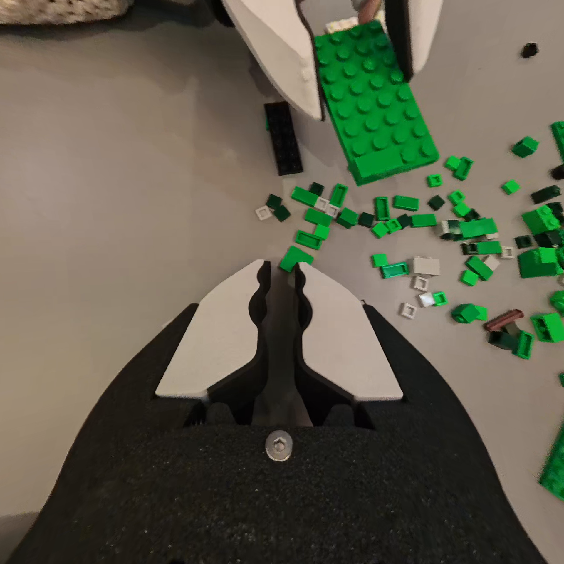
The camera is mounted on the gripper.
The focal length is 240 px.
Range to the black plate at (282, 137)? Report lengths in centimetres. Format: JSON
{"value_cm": 16}
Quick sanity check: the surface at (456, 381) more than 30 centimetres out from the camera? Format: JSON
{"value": false}
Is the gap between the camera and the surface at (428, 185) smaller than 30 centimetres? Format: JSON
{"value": true}
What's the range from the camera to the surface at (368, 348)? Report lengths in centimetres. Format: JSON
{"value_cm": 8}
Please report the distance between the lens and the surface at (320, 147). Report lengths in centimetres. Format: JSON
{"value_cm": 16}
